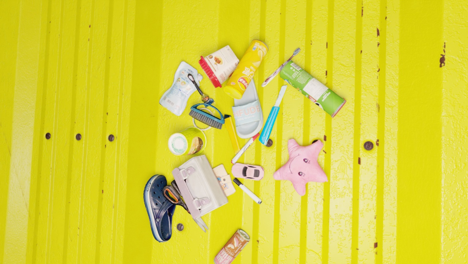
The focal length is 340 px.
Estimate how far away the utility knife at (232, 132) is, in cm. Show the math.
Opposite edges: (225, 114), (238, 151)
Physical size across the view ≈ 14.3 cm
Size in pixels = √((238 - 225)² + (151 - 114)²) = 39 px
Depth = focal length × physical size / size in pixels = 340 × 14.3 / 39 = 124.7 cm
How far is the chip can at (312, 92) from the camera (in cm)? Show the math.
Opposite edges: (284, 66), (340, 109)
Physical size across the view ≈ 23.8 cm
Size in pixels = √((340 - 284)² + (109 - 66)²) = 71 px
Depth = focal length × physical size / size in pixels = 340 × 23.8 / 71 = 114.0 cm
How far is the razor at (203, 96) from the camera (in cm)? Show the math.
Opposite edges: (187, 75), (212, 103)
Physical size across the view ≈ 14.2 cm
Size in pixels = √((212 - 187)² + (103 - 75)²) = 38 px
Depth = focal length × physical size / size in pixels = 340 × 14.2 / 38 = 127.1 cm
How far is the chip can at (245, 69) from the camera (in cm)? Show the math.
Opposite edges: (261, 41), (230, 96)
Physical size across the view ≈ 22.2 cm
Size in pixels = √((261 - 230)² + (96 - 41)²) = 63 px
Depth = focal length × physical size / size in pixels = 340 × 22.2 / 63 = 119.8 cm
